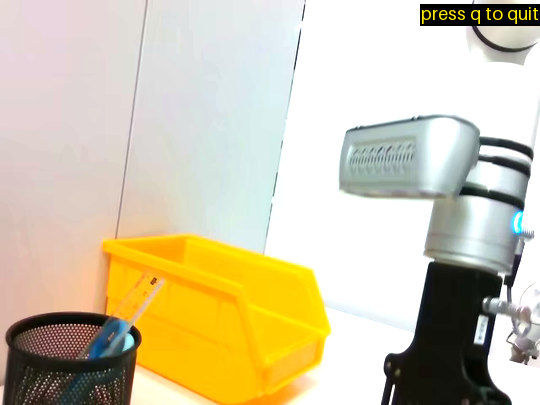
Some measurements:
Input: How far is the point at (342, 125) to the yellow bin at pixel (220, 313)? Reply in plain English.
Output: I get 0.487 m.
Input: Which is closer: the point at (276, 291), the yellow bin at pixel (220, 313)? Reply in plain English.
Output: The yellow bin at pixel (220, 313) is closer to the camera.
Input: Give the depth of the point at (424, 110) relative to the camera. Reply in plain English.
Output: Depth: 0.809 m.
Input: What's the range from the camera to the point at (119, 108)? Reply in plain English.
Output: I'd estimate 0.525 m.
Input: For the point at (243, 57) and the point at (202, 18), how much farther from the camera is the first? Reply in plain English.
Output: Estimated 0.100 m.
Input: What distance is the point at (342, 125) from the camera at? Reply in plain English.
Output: I'd estimate 0.858 m.
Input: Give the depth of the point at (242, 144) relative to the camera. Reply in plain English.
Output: Looks like 0.770 m.
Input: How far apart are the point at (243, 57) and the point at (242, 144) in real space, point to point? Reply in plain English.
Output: Roughly 0.125 m.
